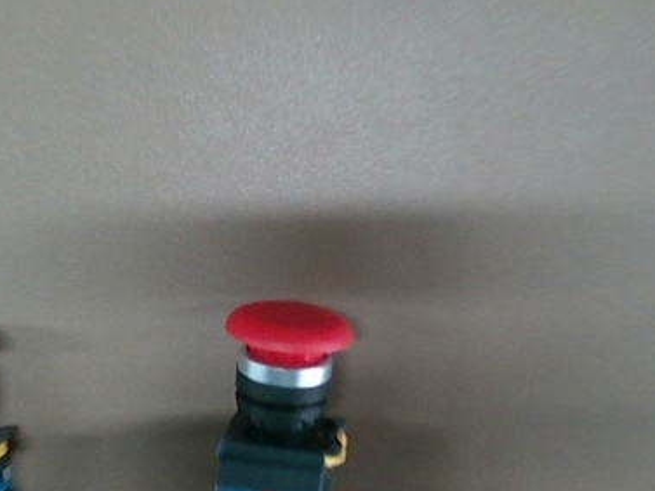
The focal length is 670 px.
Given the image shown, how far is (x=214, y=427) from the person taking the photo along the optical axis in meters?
0.230

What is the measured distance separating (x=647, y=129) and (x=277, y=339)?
13.3 centimetres

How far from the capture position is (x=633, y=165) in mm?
214

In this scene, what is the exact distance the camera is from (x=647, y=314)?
0.719 feet

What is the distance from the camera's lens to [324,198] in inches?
8.65

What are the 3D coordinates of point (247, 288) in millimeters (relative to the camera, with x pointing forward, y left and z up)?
(224, 27, -15)

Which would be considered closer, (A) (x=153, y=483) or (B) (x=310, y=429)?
(B) (x=310, y=429)

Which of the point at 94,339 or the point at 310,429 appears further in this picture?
the point at 94,339

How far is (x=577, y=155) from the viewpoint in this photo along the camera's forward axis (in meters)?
0.215

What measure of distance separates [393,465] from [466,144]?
0.111 metres

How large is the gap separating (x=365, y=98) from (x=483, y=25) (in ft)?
0.140

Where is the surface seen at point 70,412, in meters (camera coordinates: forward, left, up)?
(0.231, 0.090, -0.058)

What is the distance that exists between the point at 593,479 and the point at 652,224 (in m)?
0.088

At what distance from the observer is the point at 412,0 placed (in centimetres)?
21.2

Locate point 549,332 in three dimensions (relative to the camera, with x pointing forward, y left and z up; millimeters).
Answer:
(221, -73, -29)

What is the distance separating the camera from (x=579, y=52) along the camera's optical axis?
8.33 inches

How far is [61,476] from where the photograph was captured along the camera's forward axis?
9.19 inches

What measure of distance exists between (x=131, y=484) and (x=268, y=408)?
0.070 metres

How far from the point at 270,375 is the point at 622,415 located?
120mm

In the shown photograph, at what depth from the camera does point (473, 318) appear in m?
0.222
